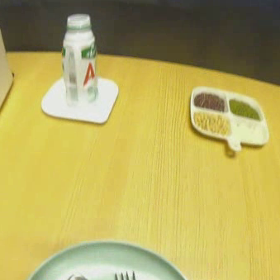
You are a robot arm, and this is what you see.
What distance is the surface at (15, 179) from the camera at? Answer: approximately 37.6 cm
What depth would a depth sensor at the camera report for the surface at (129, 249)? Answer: approximately 27.7 cm
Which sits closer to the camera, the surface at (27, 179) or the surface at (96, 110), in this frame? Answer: the surface at (27, 179)
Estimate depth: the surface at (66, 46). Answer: approximately 37.7 cm
